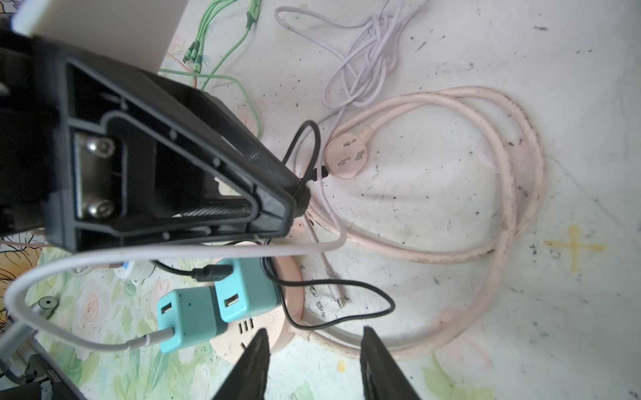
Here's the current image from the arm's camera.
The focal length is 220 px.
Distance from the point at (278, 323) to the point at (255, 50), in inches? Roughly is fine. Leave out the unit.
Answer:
13
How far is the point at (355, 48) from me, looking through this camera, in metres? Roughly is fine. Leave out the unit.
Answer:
0.24
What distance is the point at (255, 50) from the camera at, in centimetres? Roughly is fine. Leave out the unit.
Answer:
32
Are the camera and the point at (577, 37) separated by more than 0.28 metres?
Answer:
no
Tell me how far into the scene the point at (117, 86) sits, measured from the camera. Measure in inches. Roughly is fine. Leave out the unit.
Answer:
3
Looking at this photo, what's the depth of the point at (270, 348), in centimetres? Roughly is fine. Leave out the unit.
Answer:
18
